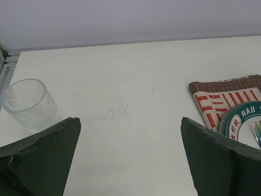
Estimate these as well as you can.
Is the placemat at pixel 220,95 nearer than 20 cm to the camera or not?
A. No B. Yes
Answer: A. No
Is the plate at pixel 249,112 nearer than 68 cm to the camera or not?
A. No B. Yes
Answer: B. Yes
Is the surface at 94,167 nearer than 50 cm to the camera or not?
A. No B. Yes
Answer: B. Yes
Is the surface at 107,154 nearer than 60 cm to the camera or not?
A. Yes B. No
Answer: A. Yes
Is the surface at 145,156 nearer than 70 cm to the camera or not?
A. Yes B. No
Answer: A. Yes
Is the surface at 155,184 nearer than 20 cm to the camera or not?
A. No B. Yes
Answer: A. No
